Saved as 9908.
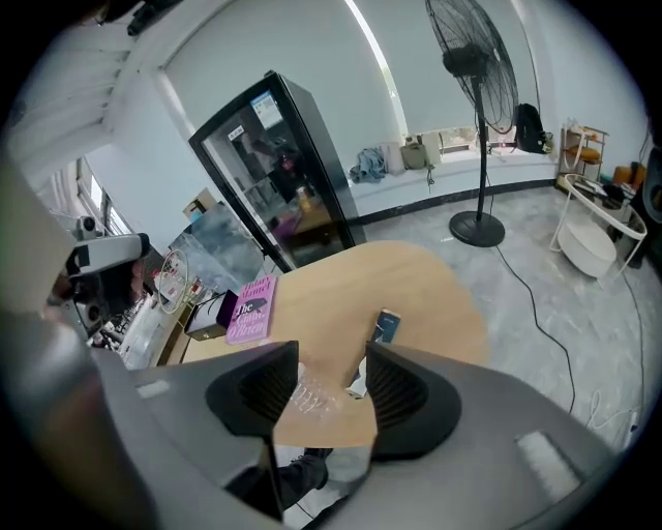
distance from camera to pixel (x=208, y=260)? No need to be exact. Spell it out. One hundred seventeen centimetres.
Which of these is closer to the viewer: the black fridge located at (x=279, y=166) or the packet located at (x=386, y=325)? The packet.
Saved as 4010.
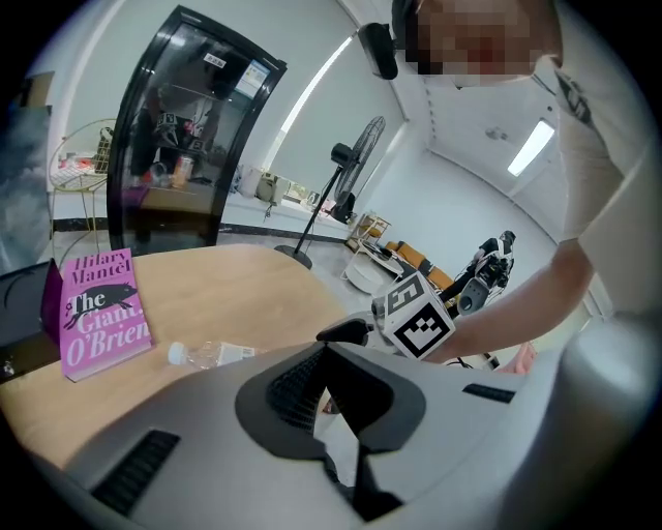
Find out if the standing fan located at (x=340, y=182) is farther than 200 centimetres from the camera No.
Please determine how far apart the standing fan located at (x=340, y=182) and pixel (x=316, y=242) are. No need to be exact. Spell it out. One hundred twenty centimetres.
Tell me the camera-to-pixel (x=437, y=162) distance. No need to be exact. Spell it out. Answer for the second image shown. Two hundred sixty-one centimetres.
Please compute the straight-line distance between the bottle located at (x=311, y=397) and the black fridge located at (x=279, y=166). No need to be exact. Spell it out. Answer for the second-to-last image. Sixty-five centimetres.
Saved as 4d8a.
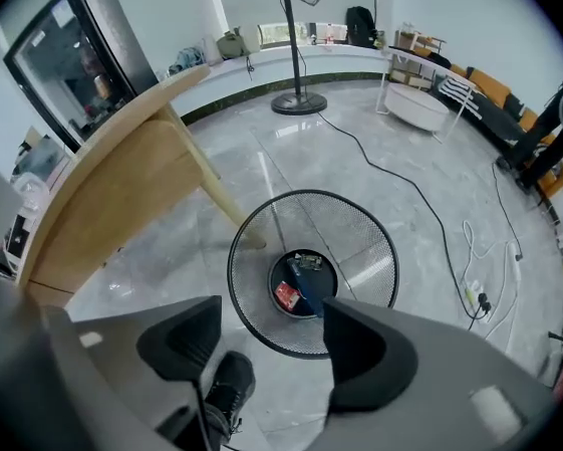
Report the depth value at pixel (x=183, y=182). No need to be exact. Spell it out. Eighteen centimetres.
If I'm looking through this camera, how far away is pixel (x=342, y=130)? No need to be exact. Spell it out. Seventy-six centimetres.
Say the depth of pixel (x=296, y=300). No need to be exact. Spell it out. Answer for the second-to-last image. Forty-four centimetres.
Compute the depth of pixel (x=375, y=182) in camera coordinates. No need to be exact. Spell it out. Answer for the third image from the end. One hundred fifteen centimetres.
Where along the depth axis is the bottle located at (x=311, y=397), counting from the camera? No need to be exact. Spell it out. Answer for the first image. Twenty-five centimetres.
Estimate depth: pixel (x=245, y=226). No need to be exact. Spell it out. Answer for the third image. Twenty-three centimetres.
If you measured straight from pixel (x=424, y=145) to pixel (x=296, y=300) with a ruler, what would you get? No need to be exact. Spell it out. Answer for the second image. Four hundred three centimetres.
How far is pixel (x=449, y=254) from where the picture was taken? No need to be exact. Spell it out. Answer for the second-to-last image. Two hundred sixty-eight centimetres.
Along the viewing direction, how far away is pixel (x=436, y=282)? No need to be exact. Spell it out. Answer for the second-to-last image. Two hundred sixty-seven centimetres.
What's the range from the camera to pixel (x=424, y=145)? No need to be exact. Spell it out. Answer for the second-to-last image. Two hundred fifty-five centimetres.
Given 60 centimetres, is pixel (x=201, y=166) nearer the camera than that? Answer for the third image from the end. No.
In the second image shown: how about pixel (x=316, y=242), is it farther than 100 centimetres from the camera Yes.
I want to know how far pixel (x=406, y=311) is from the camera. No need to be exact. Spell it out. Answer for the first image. Thirty-one centimetres.
